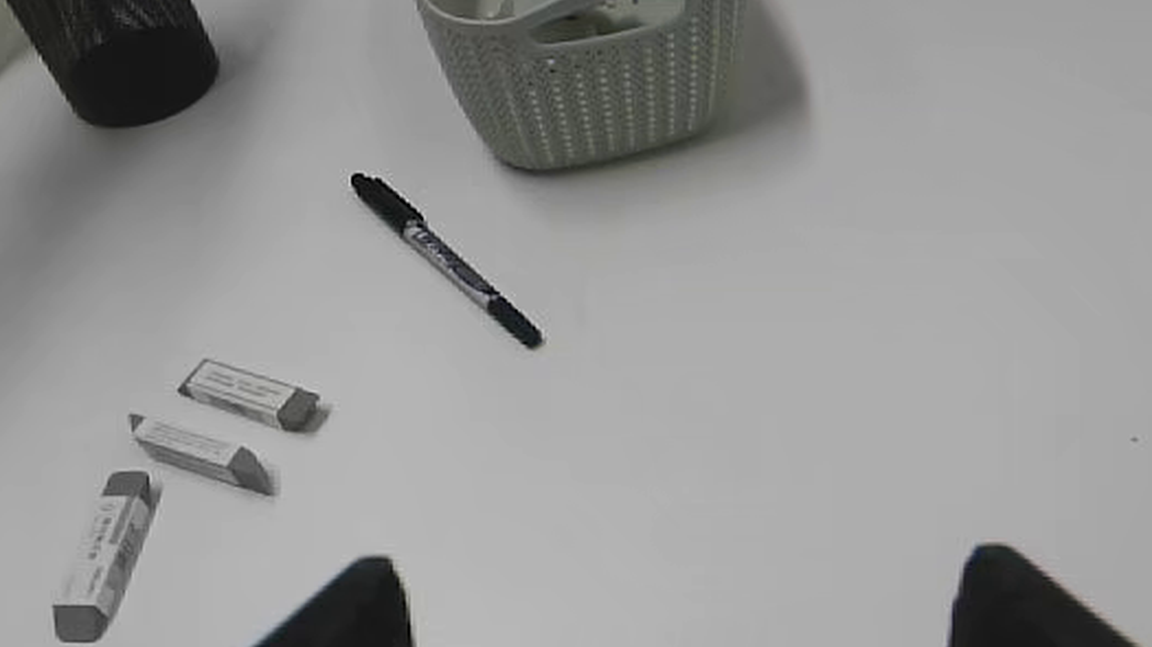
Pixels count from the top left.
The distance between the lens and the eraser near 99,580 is 38.4 cm.
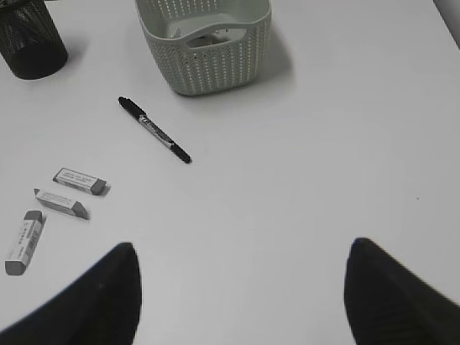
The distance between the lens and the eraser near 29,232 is 39.6 cm.
